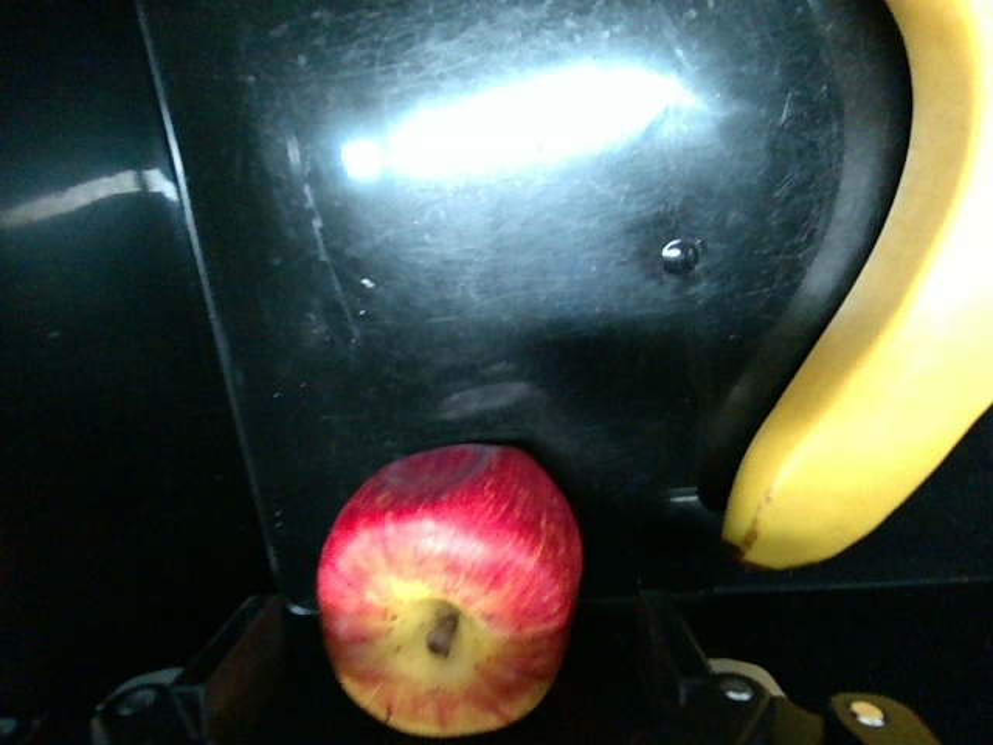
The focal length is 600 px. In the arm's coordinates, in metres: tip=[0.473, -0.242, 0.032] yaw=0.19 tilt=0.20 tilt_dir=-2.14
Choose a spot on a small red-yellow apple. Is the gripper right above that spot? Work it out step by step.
Small red-yellow apple: pixel (450, 606)
Spot straight below the gripper: (463, 606)
Gap right in the picture ≈ 0.002 m
Gap up in the picture ≈ 0.014 m
Picture right, in the arm's axes = (cos(yaw), sin(yaw)) = (cos(0.19), sin(0.19)) = (0.982, 0.189)
Picture up, in the arm's axes = (-sin(yaw), cos(yaw)) = (-0.189, 0.982)
Move = gap right × picture right + gap up × picture up = 0.002 × (0.982, 0.189) + 0.014 × (-0.189, 0.982) = (-0.001, 0.014) m
Goal = tip + move = (0.473, -0.242) + (-0.001, 0.014) = (0.472, -0.228) m
Length of the move = √((-0.001)² + 0.014²) = 0.014 m
Lined up (within 0.02 m)? 0.014 < 0.02, so yes
